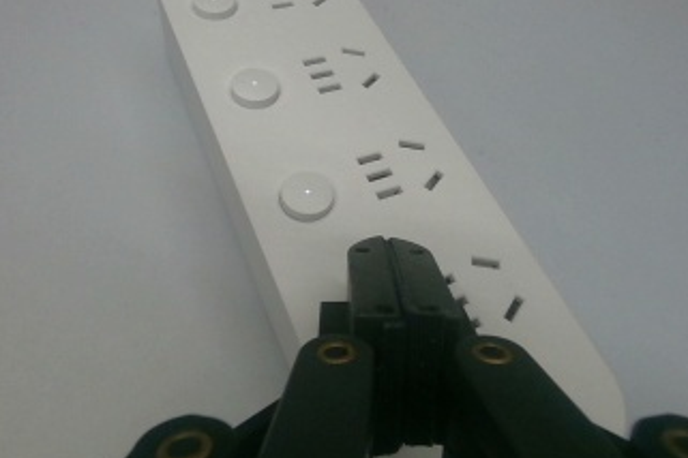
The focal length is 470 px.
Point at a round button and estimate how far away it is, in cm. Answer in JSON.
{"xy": [307, 193], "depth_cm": 13.2}
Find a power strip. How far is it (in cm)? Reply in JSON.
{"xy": [341, 129], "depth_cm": 14.6}
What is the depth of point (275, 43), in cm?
16.1
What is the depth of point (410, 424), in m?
0.077
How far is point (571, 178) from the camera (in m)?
0.188
